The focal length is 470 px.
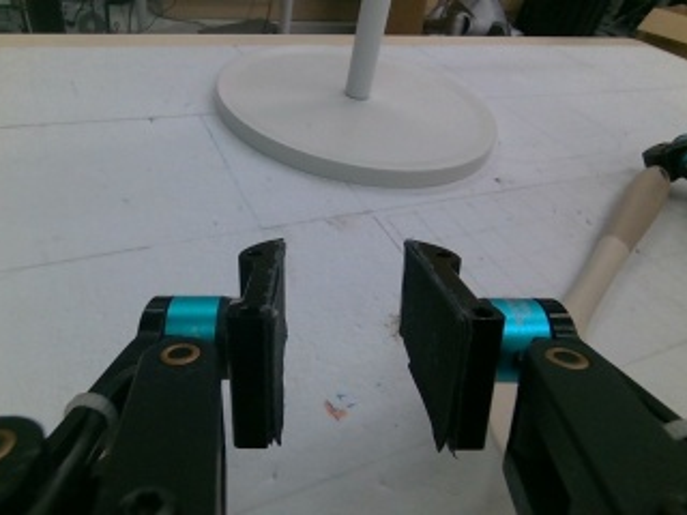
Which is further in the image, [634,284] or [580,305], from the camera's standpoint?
[634,284]

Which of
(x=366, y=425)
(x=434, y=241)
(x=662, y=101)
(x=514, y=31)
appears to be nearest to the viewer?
(x=366, y=425)

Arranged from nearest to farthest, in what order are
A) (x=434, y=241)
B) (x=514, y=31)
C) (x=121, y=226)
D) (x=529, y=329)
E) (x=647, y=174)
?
(x=529, y=329) < (x=121, y=226) < (x=434, y=241) < (x=647, y=174) < (x=514, y=31)

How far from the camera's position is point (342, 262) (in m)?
0.23

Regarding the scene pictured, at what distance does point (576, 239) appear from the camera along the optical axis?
0.28 metres

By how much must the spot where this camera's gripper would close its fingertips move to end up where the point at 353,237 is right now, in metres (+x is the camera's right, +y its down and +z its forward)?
(0.005, -0.018, 0.133)

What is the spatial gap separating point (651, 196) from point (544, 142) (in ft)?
0.30

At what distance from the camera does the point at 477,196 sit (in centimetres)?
30.0

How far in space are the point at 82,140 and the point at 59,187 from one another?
51 millimetres

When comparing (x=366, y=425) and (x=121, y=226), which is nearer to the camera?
(x=366, y=425)

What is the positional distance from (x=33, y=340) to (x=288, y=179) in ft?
0.52

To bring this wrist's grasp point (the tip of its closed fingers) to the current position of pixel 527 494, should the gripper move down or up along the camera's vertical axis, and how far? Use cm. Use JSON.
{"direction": "down", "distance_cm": 2.7}

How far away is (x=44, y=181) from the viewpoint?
0.762ft

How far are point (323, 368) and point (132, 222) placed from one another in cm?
12.1

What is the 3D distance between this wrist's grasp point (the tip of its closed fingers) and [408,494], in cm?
8.3

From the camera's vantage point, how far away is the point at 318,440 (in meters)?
0.16

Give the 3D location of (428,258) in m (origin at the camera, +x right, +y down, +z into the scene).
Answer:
(0.017, 0.000, 0.099)

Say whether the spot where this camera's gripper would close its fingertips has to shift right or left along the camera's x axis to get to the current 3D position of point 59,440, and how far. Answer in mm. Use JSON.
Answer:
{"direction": "left", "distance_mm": 35}

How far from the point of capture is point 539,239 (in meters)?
0.28

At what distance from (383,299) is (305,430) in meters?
0.07

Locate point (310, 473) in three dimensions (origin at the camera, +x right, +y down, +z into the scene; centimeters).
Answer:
(-1.1, 7.1, 15.1)

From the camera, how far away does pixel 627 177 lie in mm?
357

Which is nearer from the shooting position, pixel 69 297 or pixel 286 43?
pixel 69 297

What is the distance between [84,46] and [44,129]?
0.17m

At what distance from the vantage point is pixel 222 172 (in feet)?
0.88

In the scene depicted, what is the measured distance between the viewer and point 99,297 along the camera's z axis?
18.6 cm

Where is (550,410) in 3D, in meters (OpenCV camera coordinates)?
(0.027, 0.020, 0.063)
